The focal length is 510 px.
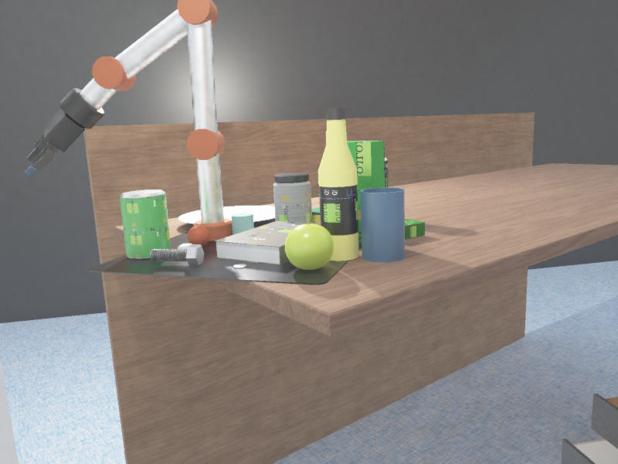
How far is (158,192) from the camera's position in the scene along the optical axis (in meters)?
0.853

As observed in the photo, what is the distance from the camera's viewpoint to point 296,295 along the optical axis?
2.113 ft

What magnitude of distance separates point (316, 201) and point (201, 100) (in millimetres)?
596

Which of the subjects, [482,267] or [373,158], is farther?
[373,158]

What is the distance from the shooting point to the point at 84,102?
944 mm

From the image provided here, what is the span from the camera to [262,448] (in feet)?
5.511

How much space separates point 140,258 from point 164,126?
0.594 meters

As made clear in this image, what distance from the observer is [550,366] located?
2300 mm

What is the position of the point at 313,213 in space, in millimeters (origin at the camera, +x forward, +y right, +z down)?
(1092, 9, -40)

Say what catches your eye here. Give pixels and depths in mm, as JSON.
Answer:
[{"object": "jar", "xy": [293, 197], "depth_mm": 1024}, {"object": "bottle", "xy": [339, 189], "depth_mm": 773}, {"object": "mug", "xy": [382, 224], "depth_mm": 770}, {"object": "cylinder", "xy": [242, 222], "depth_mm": 961}]

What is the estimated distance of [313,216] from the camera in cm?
109.4

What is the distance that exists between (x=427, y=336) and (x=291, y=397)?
0.696 m

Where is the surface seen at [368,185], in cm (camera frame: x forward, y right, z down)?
(86.8, 10.1, -7.8)

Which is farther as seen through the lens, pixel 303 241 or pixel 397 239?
pixel 397 239

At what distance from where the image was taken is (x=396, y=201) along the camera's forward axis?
2.519 feet

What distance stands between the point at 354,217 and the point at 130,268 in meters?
0.361

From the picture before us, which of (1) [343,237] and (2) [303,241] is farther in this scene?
(1) [343,237]

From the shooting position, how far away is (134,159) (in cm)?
130.5
